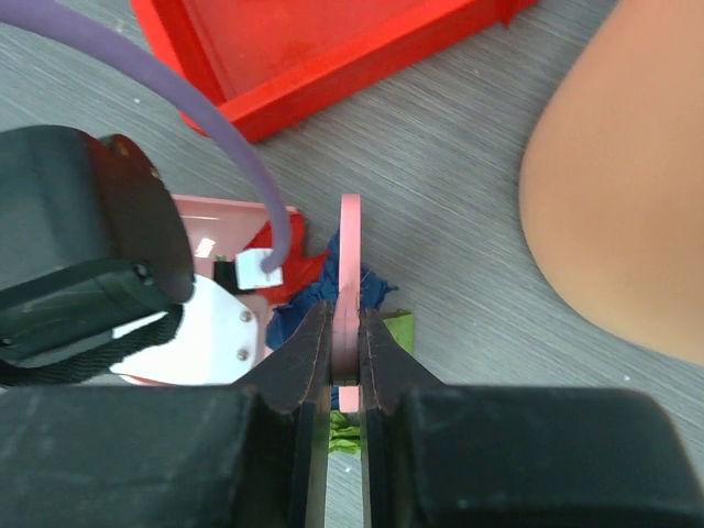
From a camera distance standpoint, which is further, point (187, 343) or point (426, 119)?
point (426, 119)

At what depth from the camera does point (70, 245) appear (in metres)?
0.098

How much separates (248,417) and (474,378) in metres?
0.297

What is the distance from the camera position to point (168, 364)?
0.210 meters

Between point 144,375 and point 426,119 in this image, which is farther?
point 426,119

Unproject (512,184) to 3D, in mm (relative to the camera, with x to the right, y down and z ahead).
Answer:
(118, -59, 320)

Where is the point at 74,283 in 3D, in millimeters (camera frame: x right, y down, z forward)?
(-71, 5, 109)

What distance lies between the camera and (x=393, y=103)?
33.0 centimetres

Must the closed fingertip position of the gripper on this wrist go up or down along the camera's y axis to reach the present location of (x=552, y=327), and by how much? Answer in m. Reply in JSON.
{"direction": "down", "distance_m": 0.028}

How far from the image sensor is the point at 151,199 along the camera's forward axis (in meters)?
0.130

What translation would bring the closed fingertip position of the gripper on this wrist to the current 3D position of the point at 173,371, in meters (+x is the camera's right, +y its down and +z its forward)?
(-0.086, 0.035, 0.061)

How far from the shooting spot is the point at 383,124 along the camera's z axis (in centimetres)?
32.9

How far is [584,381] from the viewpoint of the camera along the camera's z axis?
30.5 centimetres

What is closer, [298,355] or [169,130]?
[298,355]

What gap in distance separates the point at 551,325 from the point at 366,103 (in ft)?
0.704

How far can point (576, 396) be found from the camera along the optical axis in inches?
1.35

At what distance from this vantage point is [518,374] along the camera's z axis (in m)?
0.309

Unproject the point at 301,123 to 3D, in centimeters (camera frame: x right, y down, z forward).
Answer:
(-4.0, -10.9, 33.5)

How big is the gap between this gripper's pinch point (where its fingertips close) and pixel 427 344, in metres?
0.180

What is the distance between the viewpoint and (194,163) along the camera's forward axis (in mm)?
340

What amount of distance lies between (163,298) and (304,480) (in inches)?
3.29

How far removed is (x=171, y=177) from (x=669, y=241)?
0.326 metres

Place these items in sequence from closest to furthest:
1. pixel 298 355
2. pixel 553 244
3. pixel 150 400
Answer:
1. pixel 150 400
2. pixel 298 355
3. pixel 553 244

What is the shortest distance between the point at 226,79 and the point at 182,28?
0.045m

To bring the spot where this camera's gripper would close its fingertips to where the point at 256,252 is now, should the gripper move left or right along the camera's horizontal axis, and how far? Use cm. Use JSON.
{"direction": "left", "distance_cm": 4.4}

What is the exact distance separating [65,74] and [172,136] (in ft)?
0.363

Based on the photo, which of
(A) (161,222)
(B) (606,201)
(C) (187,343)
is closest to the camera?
(A) (161,222)
